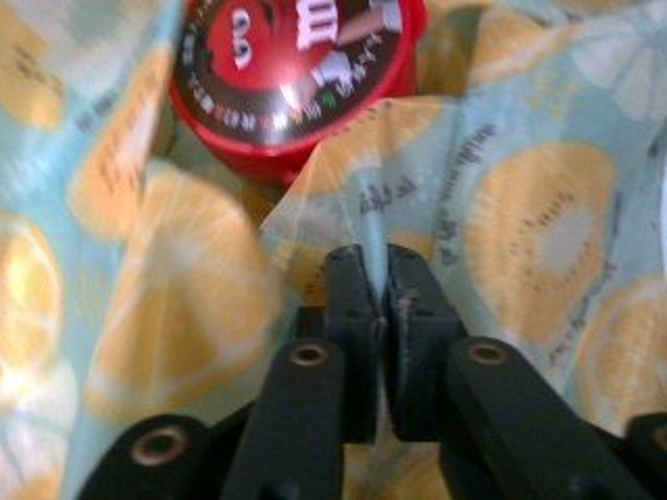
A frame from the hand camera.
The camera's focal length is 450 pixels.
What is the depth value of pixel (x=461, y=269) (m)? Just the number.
0.089
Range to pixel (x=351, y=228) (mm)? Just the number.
92
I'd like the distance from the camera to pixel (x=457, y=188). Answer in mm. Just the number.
91
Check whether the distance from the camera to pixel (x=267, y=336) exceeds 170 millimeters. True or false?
false
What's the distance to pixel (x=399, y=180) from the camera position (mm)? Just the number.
92
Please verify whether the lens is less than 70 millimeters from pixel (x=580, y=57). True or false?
false
